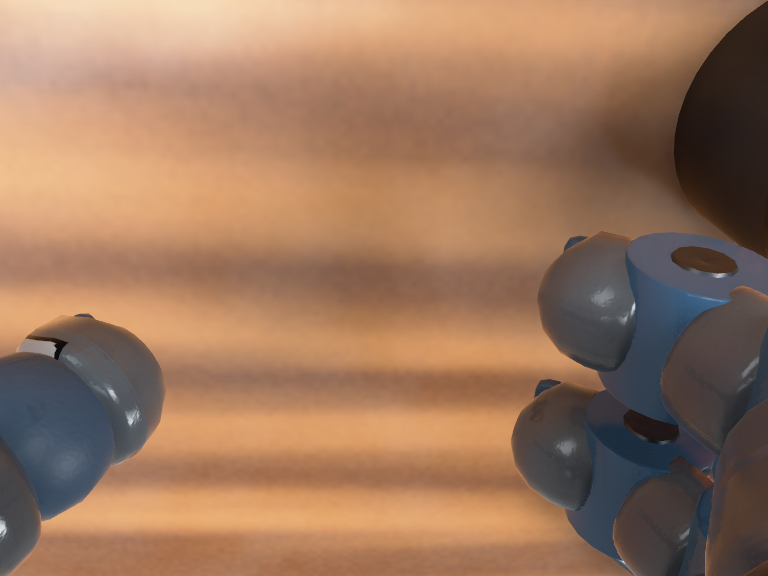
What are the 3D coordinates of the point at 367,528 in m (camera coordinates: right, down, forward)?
(-0.006, 0.088, 0.235)

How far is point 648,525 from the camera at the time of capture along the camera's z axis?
9.5 cm

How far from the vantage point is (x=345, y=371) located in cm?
19.9

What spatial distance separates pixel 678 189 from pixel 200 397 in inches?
6.01

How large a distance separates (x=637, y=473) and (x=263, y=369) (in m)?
0.123

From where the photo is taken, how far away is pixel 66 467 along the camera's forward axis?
0.279ft

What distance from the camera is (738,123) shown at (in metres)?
0.143

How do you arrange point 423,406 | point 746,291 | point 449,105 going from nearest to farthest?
point 746,291 < point 449,105 < point 423,406

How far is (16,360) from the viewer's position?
0.089m

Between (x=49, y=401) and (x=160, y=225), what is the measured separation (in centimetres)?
9.2

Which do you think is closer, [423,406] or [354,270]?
[354,270]

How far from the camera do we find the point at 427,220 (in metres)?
0.176

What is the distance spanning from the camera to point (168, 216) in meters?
0.169

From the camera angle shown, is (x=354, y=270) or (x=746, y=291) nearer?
(x=746, y=291)

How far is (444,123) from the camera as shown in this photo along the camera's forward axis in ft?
0.533

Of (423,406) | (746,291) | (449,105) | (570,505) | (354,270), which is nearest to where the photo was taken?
(746,291)

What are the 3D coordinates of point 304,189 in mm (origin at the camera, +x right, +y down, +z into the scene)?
(-21, -26, 168)

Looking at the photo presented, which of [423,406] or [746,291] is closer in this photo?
[746,291]

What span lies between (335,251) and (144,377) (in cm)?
8.8

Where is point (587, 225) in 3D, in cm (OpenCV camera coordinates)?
(5.7, -1.8, 18.0)

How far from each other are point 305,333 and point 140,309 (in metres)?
0.047

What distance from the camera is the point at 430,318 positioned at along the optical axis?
19.2 cm

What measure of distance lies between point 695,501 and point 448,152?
103 mm
